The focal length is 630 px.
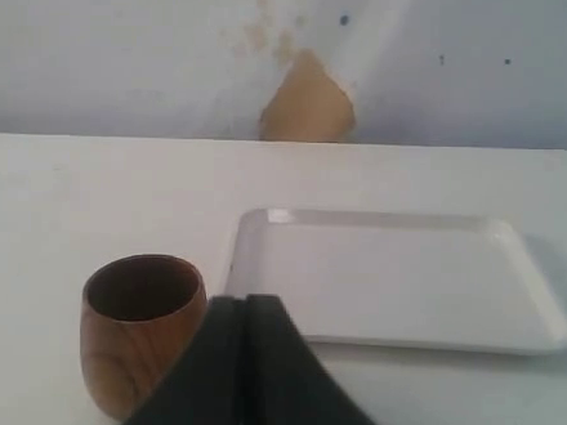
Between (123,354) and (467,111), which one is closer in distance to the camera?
(123,354)

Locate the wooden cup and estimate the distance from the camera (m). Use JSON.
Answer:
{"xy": [142, 326], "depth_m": 0.318}

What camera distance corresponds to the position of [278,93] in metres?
0.745

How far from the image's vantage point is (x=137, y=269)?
381 millimetres

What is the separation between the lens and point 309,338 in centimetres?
43.2

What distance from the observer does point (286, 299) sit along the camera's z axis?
1.538 ft

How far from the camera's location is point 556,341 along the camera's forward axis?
0.438 meters

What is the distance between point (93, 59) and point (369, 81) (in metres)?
0.326

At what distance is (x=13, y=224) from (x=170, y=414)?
0.524 m

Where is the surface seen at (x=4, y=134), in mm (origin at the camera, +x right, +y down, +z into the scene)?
(-333, -92, 732)

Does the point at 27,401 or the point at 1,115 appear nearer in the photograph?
the point at 27,401

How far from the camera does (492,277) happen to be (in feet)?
1.662

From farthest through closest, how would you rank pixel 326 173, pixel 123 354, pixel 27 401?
pixel 326 173 → pixel 27 401 → pixel 123 354

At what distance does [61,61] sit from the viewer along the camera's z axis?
730 mm

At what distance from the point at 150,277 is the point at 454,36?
0.486m

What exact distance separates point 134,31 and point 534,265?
48.3cm

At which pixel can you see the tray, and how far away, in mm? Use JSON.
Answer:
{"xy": [402, 281], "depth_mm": 497}

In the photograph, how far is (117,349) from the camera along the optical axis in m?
0.323

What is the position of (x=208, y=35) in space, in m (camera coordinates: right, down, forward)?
(-0.086, -0.204, 0.713)
